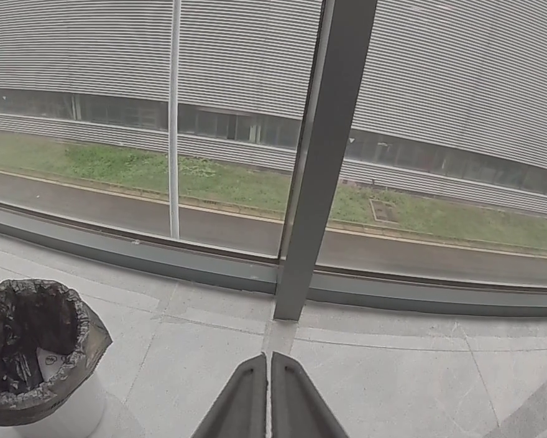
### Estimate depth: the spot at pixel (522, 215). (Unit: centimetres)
75.7 cm

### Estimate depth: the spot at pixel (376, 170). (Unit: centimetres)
72.3 cm

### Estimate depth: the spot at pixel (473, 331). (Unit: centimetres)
79.9 cm

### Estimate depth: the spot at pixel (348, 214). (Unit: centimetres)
79.8 cm

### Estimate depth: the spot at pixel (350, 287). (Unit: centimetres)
85.0 cm

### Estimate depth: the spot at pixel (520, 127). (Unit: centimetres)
62.9 cm

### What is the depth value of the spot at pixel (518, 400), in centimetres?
62.0 cm

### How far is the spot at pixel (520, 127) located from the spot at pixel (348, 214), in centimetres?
47.4 cm

